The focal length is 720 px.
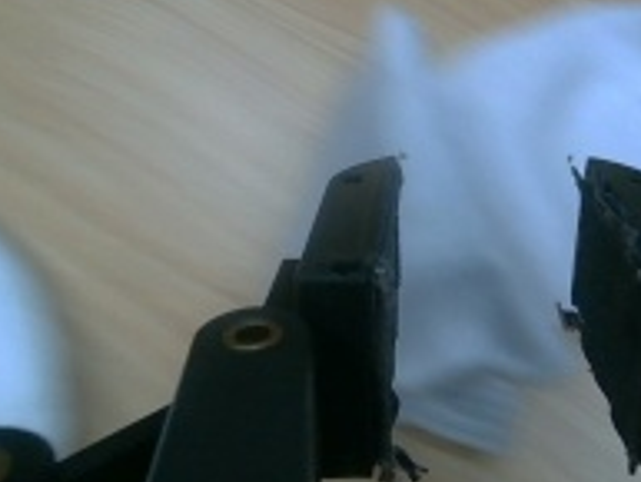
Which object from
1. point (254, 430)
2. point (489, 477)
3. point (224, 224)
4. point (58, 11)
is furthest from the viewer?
point (58, 11)

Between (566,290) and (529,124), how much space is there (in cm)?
5.1

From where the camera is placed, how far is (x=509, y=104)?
207mm

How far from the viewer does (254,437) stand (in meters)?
0.061

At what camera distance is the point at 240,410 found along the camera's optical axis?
0.209 ft

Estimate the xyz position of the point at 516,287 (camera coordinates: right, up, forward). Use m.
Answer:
(0.052, -0.012, 0.188)

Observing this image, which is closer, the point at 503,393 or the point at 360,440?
the point at 360,440

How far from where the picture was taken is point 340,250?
0.265 ft

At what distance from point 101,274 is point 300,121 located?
0.219ft

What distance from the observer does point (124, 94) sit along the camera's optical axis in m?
0.210

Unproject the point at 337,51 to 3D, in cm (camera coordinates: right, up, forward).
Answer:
(0.5, 5.8, 21.7)

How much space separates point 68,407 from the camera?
0.177 m

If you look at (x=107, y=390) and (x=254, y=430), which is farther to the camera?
(x=107, y=390)

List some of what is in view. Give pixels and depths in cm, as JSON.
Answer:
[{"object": "fabric", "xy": [513, 227], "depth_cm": 19.3}]

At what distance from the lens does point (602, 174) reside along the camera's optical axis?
0.093 m

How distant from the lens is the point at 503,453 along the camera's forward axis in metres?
0.172

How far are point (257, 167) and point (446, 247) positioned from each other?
0.184ft

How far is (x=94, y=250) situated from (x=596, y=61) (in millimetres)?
155
